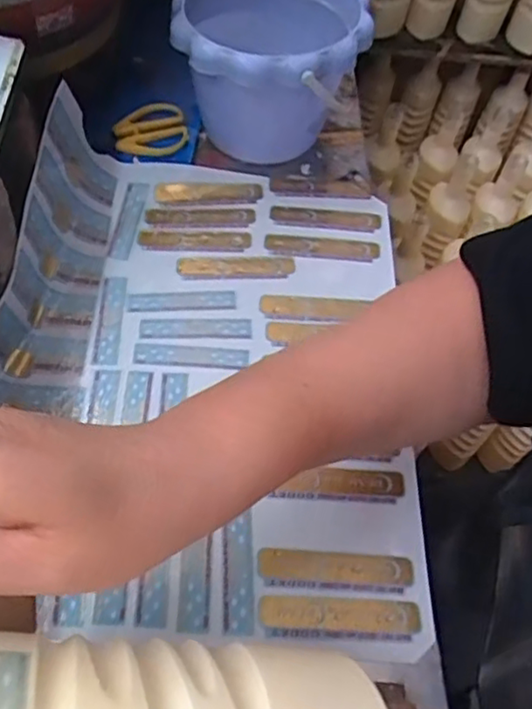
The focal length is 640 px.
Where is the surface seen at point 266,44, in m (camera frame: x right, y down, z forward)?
(-0.001, -0.278, 0.605)

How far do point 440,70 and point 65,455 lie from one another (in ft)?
4.13

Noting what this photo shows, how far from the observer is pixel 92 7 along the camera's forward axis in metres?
0.50

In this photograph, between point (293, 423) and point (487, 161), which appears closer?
point (293, 423)

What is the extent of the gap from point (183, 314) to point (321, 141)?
0.23 m

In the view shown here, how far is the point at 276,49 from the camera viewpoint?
60.3 centimetres

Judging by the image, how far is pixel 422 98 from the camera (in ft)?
4.42

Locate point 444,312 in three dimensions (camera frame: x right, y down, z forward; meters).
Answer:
(0.087, -0.020, 0.328)

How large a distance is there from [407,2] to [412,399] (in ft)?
3.77

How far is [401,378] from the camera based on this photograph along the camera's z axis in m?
0.31

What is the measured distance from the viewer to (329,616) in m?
0.37

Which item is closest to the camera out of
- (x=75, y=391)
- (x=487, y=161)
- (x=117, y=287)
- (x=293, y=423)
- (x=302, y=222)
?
(x=293, y=423)

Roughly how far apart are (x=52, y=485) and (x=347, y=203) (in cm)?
42.6

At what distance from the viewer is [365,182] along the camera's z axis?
1.916 ft

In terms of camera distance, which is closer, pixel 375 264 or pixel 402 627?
pixel 402 627

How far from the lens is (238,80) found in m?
0.49

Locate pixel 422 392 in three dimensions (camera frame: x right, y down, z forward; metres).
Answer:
(0.074, 0.019, 0.316)

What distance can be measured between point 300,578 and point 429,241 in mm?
846

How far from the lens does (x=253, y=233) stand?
21.30 inches

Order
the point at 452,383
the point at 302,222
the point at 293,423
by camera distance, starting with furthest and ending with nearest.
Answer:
the point at 302,222 → the point at 452,383 → the point at 293,423

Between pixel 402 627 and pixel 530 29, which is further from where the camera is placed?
pixel 530 29

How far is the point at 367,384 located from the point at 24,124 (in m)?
0.31

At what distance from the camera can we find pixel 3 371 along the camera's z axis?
438 millimetres
